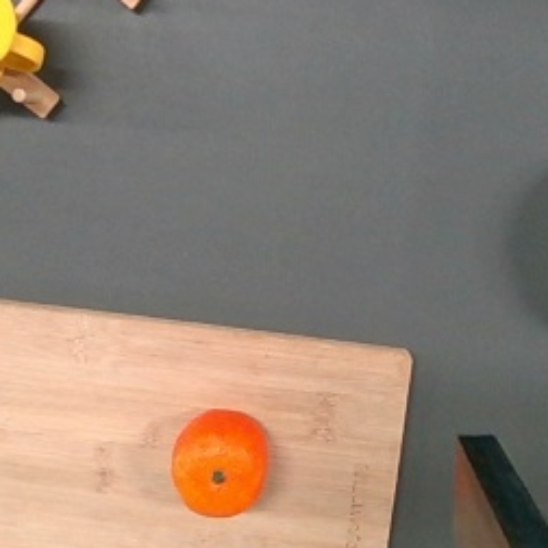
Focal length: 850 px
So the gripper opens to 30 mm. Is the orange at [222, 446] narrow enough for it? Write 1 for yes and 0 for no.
0

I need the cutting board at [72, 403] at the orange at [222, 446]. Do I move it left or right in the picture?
Right.

